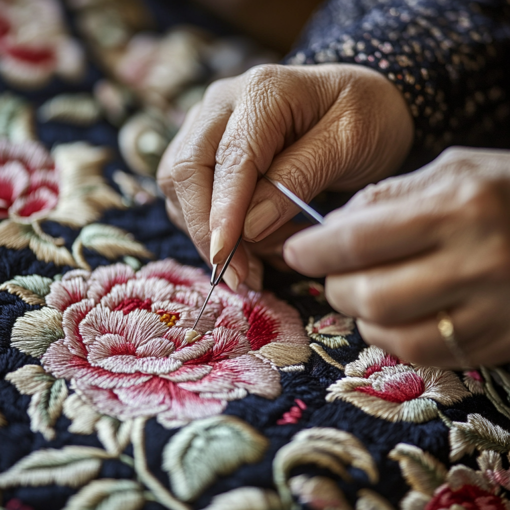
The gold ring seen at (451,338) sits 0.22 metres from the camera.
